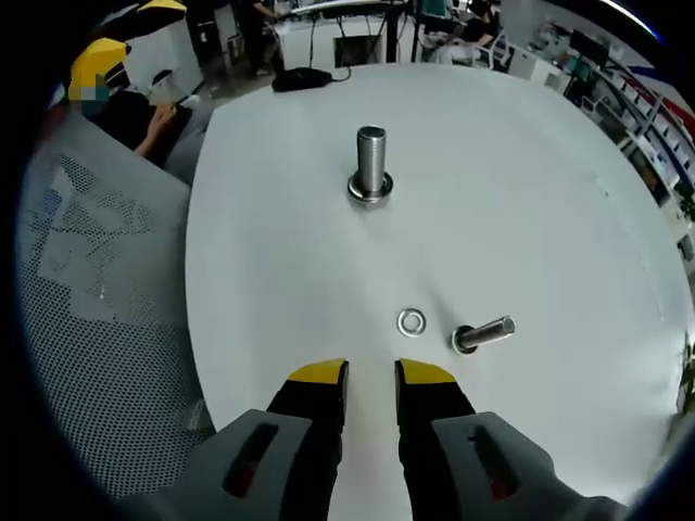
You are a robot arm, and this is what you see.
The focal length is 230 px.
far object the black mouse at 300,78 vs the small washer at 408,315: black mouse
